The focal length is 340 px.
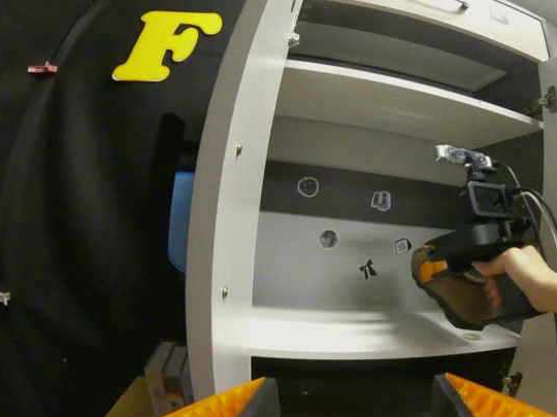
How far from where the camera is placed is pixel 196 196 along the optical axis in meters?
0.177

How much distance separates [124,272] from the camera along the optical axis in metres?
0.795

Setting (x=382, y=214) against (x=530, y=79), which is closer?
(x=530, y=79)

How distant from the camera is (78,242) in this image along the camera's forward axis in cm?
78.3

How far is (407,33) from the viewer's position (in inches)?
19.30

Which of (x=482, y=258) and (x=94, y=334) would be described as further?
(x=94, y=334)

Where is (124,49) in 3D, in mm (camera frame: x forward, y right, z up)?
(811, -496, 535)

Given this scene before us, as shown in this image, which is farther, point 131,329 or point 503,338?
point 131,329

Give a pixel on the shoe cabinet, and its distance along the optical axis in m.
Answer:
(408, 99), 0.478 m

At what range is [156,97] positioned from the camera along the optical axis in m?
0.820

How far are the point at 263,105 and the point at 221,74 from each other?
5.44 inches

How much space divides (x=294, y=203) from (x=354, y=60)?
38.8cm

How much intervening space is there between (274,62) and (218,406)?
33.5cm

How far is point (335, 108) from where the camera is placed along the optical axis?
1.933 feet

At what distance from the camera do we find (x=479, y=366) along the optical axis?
506mm

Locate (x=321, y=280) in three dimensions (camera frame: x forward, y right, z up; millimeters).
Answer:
(698, 90, -178)

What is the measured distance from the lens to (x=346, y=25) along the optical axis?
0.511 m

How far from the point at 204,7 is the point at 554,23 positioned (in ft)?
8.440
